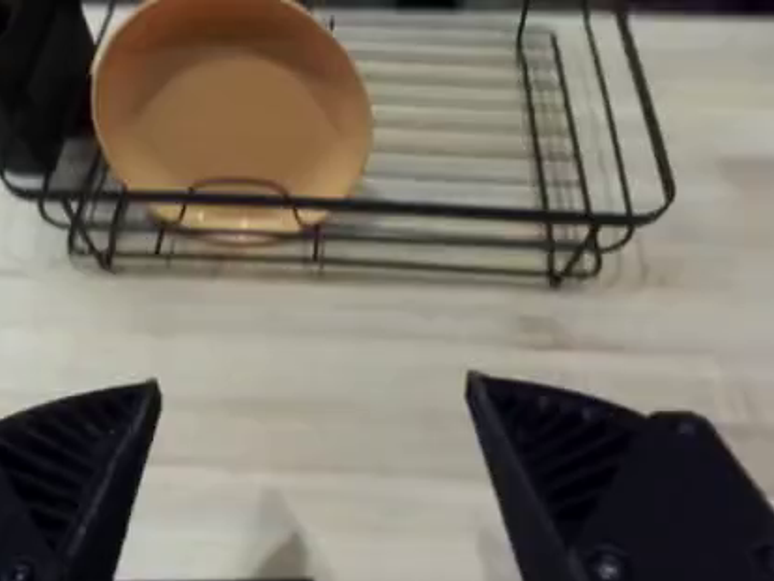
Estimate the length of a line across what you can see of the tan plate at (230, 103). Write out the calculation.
True span: about 17.1 cm
Opposite edges: (94, 99), (367, 99)
Apparent span = 367 - 94 = 273 px
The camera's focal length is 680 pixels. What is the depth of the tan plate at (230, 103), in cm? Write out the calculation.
Distance from the camera = focal length * true span / apparent span = 680 * 17.1 / 273 = 42.6 cm
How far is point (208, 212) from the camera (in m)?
0.488
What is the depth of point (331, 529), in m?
0.401
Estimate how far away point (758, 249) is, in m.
0.491
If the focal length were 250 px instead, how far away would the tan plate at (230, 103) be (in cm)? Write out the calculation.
Distance from the camera = focal length * true span / apparent span = 250 * 17.1 / 273 = 15.7 cm
